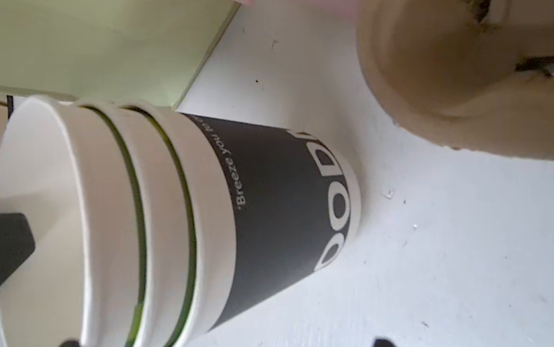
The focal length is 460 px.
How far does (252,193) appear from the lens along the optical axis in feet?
0.545

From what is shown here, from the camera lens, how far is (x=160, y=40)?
0.274m

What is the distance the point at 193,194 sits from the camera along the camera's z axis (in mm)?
145

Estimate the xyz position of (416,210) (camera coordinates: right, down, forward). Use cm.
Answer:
(6.2, 1.4, 22.5)

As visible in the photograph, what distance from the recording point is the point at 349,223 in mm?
227

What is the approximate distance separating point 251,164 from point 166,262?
49 millimetres

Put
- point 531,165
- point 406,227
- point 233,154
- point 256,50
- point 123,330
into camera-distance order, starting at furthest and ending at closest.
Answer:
point 256,50 → point 406,227 → point 531,165 → point 233,154 → point 123,330

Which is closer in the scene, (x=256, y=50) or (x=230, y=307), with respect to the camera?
(x=230, y=307)

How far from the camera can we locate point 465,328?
0.215 m

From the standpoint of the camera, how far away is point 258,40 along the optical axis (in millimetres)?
282

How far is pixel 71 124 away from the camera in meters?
0.129

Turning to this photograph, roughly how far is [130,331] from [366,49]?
0.112 m

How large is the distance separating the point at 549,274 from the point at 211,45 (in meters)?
0.216

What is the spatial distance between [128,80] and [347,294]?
0.568 feet

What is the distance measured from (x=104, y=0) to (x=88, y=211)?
0.502 feet

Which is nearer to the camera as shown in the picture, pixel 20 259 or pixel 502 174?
pixel 20 259

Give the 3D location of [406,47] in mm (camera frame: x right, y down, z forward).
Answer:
(43, -41, 160)

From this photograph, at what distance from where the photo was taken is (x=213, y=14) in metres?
0.283

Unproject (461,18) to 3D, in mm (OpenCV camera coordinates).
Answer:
(66, -54, 170)

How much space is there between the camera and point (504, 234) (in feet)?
0.667

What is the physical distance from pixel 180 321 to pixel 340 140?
0.133 m

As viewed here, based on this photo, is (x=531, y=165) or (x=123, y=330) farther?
(x=531, y=165)

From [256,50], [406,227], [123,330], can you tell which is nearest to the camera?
[123,330]
